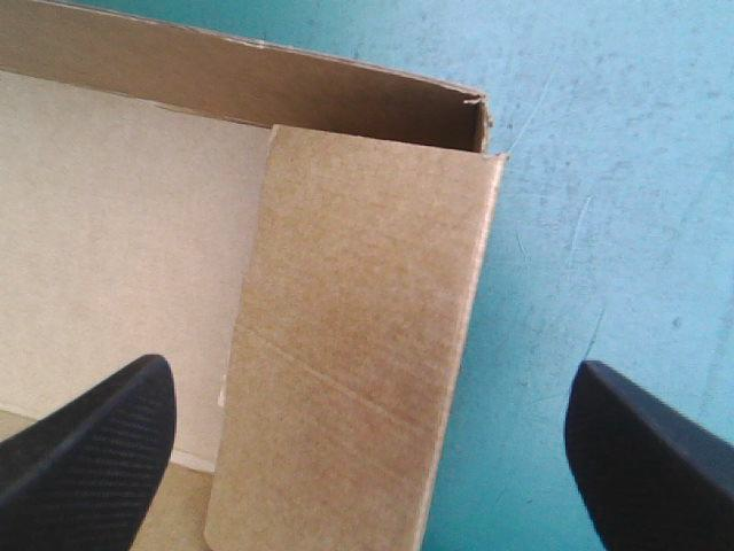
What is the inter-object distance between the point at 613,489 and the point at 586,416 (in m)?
0.01

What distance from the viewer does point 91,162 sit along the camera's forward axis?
29.5 cm

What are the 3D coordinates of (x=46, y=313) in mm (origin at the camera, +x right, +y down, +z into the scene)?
(-169, 34, 302)

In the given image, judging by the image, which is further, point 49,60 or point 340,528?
point 49,60

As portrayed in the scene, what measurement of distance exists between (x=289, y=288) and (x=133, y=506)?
106 millimetres

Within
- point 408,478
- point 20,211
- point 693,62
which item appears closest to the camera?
point 408,478

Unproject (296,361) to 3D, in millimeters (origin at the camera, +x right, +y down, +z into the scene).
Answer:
(-25, 40, 201)

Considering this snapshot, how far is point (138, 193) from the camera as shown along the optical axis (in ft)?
0.96

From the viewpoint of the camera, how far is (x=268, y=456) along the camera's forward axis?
0.21m

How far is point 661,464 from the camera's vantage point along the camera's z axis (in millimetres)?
88

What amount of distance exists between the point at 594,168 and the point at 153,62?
0.19 meters

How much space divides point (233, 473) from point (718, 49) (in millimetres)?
272

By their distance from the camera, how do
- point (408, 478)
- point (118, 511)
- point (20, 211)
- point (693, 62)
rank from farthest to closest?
point (20, 211) → point (693, 62) → point (408, 478) → point (118, 511)

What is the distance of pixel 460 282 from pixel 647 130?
0.15 meters

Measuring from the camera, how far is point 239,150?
0.28 meters

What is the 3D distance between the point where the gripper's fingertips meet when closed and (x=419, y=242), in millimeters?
59

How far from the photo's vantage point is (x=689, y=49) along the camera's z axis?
9.91 inches

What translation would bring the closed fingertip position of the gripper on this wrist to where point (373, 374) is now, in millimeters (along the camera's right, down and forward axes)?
(1, 8, 57)

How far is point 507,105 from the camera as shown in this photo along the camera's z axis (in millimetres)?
264

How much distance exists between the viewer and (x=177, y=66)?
0.711ft

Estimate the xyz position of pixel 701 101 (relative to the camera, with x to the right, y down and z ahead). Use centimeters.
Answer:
(14.8, -6.5, 25.2)

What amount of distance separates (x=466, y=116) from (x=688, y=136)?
129 millimetres

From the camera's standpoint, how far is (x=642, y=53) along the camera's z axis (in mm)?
254

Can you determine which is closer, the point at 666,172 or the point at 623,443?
the point at 623,443

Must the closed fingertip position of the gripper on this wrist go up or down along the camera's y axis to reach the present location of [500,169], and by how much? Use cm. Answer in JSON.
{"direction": "up", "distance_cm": 5.4}

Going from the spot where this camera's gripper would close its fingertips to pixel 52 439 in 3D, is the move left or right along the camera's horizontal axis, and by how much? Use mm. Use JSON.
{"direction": "left", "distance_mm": 48}

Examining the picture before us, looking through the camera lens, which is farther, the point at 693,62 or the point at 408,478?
the point at 693,62
